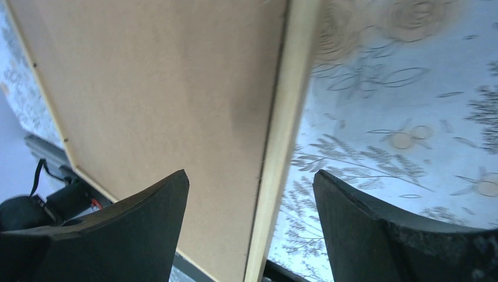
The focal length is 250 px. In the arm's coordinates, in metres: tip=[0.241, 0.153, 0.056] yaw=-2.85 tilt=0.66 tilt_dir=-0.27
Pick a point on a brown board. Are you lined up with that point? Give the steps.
Brown board: at (154, 69)
Spot straight below the gripper: (282, 145)
Offset right in the picture ≈ -0.120 m
Offset up in the picture ≈ 0.039 m
Picture right, in the arm's axes = (cos(yaw), sin(yaw)) = (cos(-2.85), sin(-2.85)) = (-0.958, -0.287)
Picture up, in the arm's axes = (-sin(yaw), cos(yaw)) = (0.287, -0.958)
Move = offset right × picture right + offset up × picture up = -0.120 × (-0.958, -0.287) + 0.039 × (0.287, -0.958) = (0.126, -0.003) m
Goal = tip + move = (0.241, 0.153) + (0.126, -0.003) = (0.367, 0.150) m
Length of the move = √(0.126² + (-0.003)²) = 0.126 m
Lined up (within 0.02 m)? 0.126 ≥ 0.02, so no
